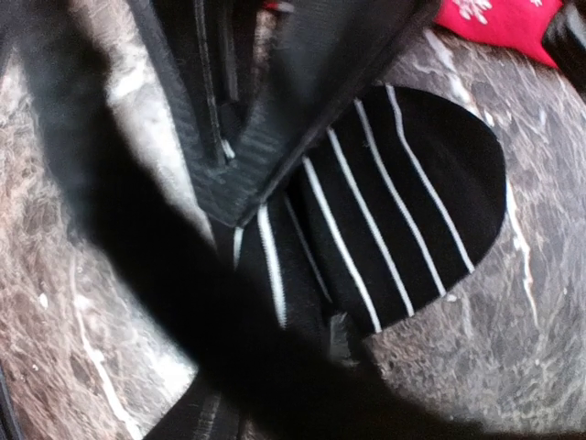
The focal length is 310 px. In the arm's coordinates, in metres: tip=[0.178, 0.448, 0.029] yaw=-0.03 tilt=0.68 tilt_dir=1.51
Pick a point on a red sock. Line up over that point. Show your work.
Red sock: at (505, 23)
Where the gripper would land: (287, 328)
Offset right in the picture ≈ 0.097 m
Offset up in the picture ≈ 0.116 m
Picture right, in the arm's axes = (cos(yaw), sin(yaw)) = (cos(-0.03), sin(-0.03)) = (1.000, -0.030)
Picture up, in the arm's axes = (-sin(yaw), cos(yaw)) = (0.030, 1.000)
Move = offset right * picture right + offset up * picture up = 0.097 * (1.000, -0.030) + 0.116 * (0.030, 1.000) = (0.100, 0.113) m
Target = tip + move = (0.178, 0.448) + (0.100, 0.113) = (0.278, 0.561) m
Distance to move = sqrt(0.100^2 + 0.113^2) = 0.151 m
Lined up before moving (within 0.02 m)? 0.151 >= 0.02, so no
